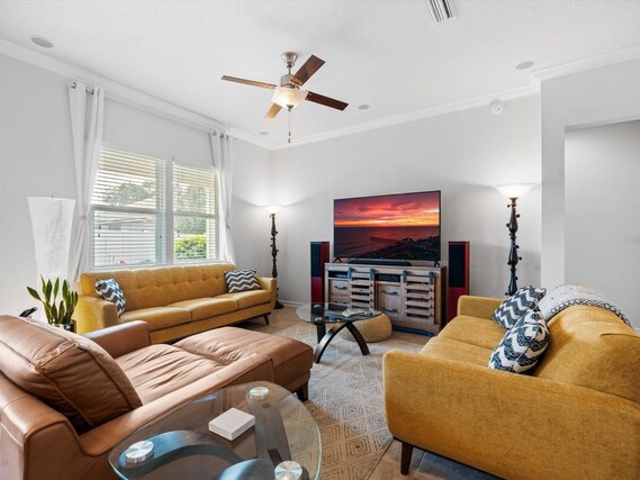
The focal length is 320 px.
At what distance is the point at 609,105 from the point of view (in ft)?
10.4

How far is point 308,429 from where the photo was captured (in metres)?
1.25

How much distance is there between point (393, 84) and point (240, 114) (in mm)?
2071

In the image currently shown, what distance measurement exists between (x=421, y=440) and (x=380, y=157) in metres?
3.96

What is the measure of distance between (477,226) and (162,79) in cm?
408

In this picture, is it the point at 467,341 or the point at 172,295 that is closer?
the point at 467,341

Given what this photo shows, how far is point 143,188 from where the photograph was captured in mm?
3963

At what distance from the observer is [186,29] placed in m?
2.57

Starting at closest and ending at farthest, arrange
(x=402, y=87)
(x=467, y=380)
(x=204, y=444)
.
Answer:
(x=204, y=444)
(x=467, y=380)
(x=402, y=87)

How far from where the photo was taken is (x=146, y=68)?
10.4ft

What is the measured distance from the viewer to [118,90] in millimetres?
3521

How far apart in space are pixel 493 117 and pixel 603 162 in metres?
1.37

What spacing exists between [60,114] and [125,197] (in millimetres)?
1035

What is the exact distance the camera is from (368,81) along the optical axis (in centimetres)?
353

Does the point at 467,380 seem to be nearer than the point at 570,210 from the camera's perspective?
Yes

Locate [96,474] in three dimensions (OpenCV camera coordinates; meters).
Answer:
(-0.70, 0.73, 0.97)

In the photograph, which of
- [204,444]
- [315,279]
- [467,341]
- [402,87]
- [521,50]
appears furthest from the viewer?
[315,279]

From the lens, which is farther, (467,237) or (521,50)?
(467,237)

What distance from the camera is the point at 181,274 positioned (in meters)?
3.97

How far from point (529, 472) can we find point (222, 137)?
4.86m

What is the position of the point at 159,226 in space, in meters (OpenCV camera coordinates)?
(-2.13, -0.18, 4.13)

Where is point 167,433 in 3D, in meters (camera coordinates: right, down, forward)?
(-0.55, 0.70, 1.13)

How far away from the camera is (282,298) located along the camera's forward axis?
225 inches
